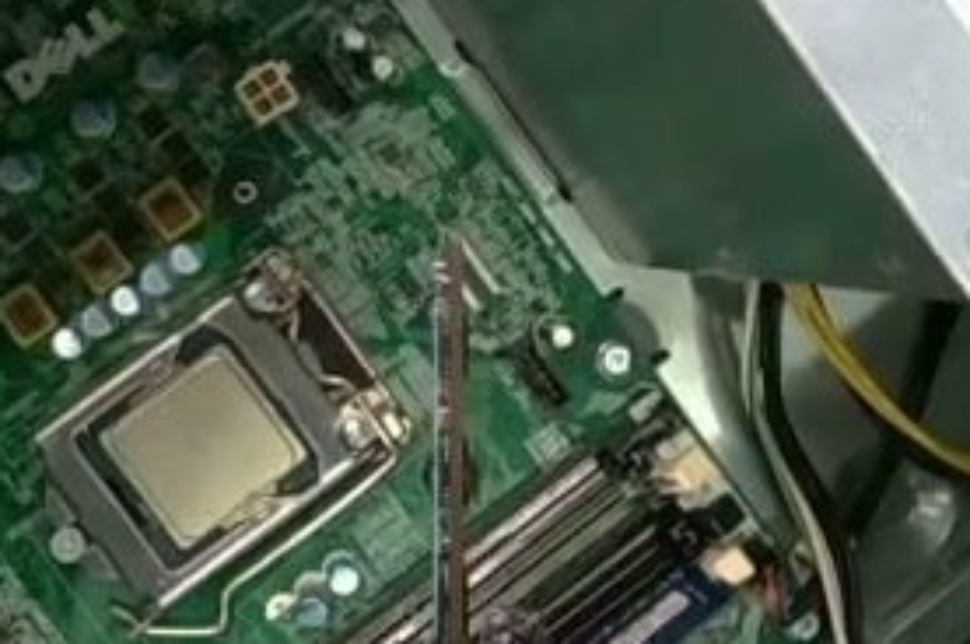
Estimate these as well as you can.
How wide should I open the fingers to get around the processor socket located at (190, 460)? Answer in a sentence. It's about 1.9 inches across.
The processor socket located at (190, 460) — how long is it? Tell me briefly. Roughly 2.6 inches at its longest.
